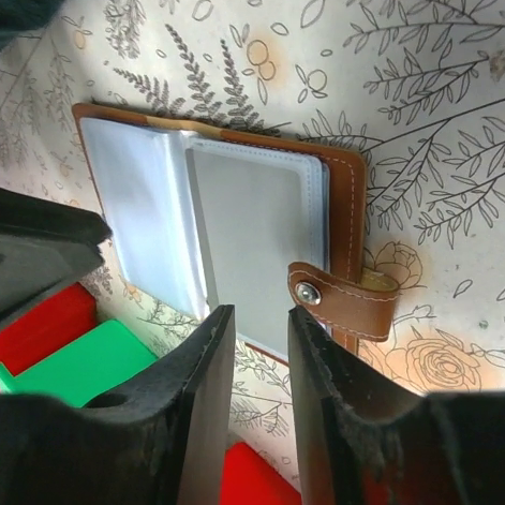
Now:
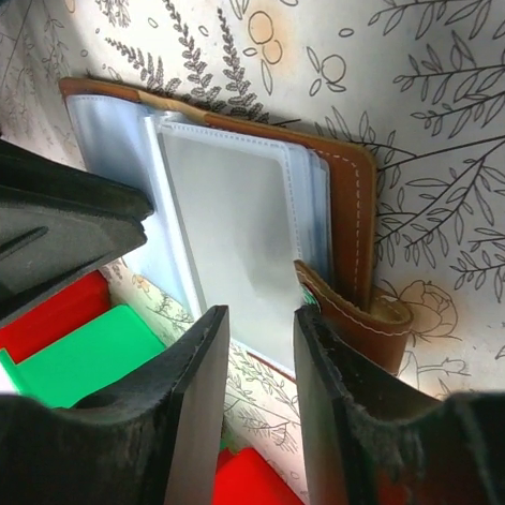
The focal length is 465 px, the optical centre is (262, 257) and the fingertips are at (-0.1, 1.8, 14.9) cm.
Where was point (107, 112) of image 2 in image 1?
[114, 134]
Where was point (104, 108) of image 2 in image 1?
[110, 131]
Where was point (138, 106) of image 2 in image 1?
[146, 127]
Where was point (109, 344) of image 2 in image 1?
[101, 356]
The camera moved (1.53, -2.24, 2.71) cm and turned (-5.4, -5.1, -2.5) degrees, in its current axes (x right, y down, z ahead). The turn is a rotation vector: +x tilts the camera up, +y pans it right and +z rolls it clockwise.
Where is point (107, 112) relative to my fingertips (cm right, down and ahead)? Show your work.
Match in image 1: (114, 134)
Lens distortion: small
Corrected for the turn = (114, 134) rotated by (5.4, 5.1, 2.5) degrees = (161, 84)
Disparity in x = 161 - 107 = 54 px
Pixels from centre = 161 - 262 = -101 px
Depth = (focal length * move right - pixels from centre * move ahead) / disparity = (465 * 1.53 - (-101) * 2.71) / 54 = (711.45 - (-273.71)) / 54 = 985.16 / 54 = 18.2 cm
Right of the camera = (x - centre x) * depth / focal length = (107 - 262) * 18.2 / 465 = -6.1 cm
Down from the camera = (y - centre y) * depth / focal length = (112 - 257) * 18.2 / 465 = -5.7 cm
Offset = (right, down, depth) - fingertips = (-6.1, -5.7, 18.2) - (-0.1, 1.8, 14.9) = (-6.0, -7.5, 3.3) cm
Between the fingers? no
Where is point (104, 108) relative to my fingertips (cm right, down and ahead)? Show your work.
Match in image 1: (110, 131)
Lens distortion: small
Corrected for the turn = (110, 131) rotated by (5.4, 5.1, 2.5) degrees = (157, 81)
Disparity in x = 157 - 104 = 53 px
Pixels from centre = 157 - 262 = -105 px
Depth = (focal length * move right - pixels from centre * move ahead) / disparity = (465 * 1.53 - (-105) * 2.71) / 53 = (711.45 - (-284.55)) / 53 = 996 / 53 = 18.8 cm
Right of the camera = (x - centre x) * depth / focal length = (104 - 262) * 18.8 / 465 = -6.4 cm
Down from the camera = (y - centre y) * depth / focal length = (108 - 257) * 18.8 / 465 = -6.0 cm
Offset = (right, down, depth) - fingertips = (-6.4, -6.0, 18.8) - (-0.1, 1.8, 14.9) = (-6.3, -7.8, 3.9) cm
Between the fingers? no
